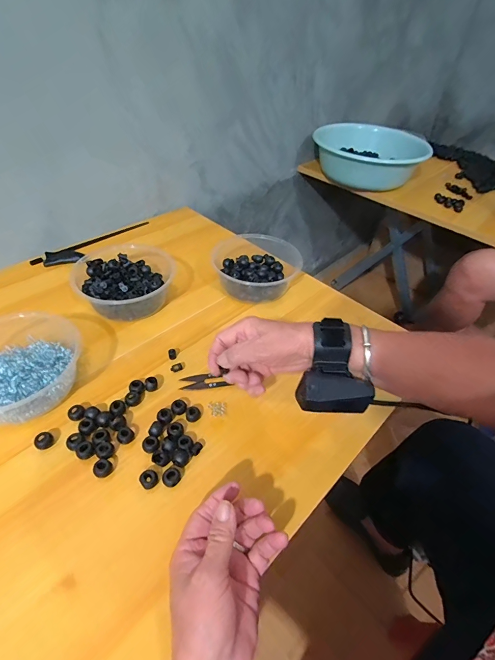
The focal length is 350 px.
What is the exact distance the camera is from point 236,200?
856 millimetres

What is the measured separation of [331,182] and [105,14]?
0.576 meters

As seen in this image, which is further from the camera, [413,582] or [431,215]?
[431,215]

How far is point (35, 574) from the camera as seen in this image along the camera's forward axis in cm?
27.9

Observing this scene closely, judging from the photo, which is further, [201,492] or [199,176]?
[199,176]

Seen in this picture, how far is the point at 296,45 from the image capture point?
2.367 ft

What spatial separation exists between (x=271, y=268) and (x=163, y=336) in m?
0.210

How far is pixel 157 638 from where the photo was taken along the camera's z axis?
0.875 feet

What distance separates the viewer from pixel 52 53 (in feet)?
1.538

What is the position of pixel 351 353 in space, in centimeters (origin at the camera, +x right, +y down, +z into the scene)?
(9.9, 2.2, 33.1)

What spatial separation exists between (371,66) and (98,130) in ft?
2.506

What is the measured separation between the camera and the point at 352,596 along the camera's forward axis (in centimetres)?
66.3

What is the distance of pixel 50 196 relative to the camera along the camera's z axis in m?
0.558

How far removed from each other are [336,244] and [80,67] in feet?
3.181

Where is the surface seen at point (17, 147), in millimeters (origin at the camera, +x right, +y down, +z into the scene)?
(-330, -261, 498)

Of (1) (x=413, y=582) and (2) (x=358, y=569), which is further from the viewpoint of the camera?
(2) (x=358, y=569)

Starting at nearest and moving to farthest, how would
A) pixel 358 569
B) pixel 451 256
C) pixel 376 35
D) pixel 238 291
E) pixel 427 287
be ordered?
pixel 238 291, pixel 358 569, pixel 376 35, pixel 451 256, pixel 427 287

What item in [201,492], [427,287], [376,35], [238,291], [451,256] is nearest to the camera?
[201,492]

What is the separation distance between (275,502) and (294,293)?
342 millimetres

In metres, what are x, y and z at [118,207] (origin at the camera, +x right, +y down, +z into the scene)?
(-0.238, -0.227, 0.644)

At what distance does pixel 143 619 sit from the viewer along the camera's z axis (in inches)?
10.80

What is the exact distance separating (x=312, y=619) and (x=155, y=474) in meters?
0.538

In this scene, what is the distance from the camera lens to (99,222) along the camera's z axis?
0.632m
